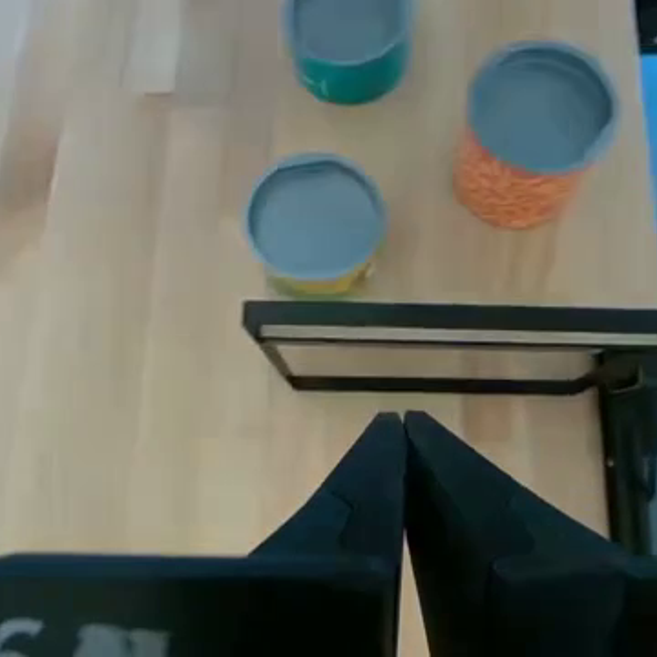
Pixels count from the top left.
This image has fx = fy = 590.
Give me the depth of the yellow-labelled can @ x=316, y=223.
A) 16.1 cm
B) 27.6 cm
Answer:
B)
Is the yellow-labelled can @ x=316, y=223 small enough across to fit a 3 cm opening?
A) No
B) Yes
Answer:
A)
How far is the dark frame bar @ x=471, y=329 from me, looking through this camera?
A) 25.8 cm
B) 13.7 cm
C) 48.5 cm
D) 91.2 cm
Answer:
A)
